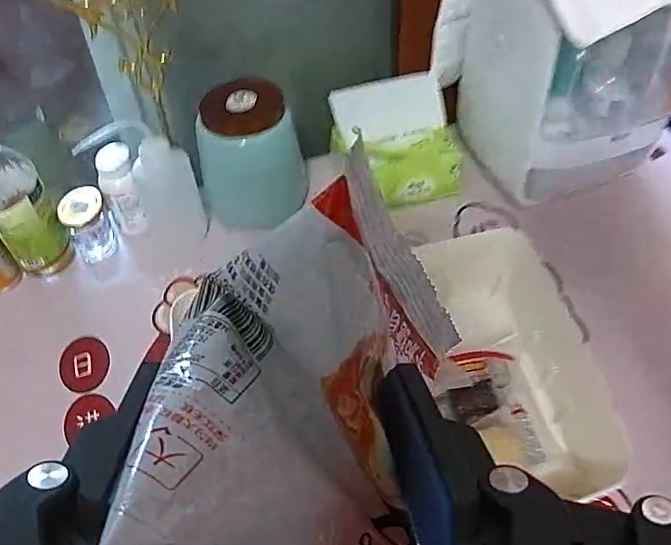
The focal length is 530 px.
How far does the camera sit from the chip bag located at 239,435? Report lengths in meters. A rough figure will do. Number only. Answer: 0.08
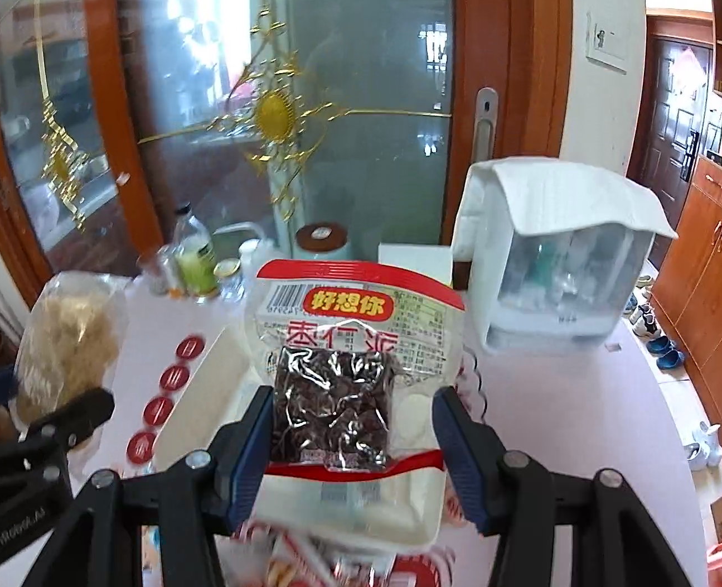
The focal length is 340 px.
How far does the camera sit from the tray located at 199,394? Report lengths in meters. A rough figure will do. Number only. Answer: 0.38
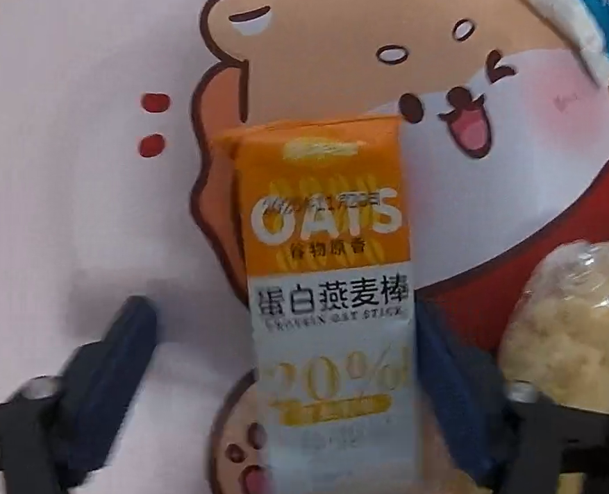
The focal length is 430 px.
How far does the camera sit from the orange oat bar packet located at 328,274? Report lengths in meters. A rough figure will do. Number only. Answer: 0.11
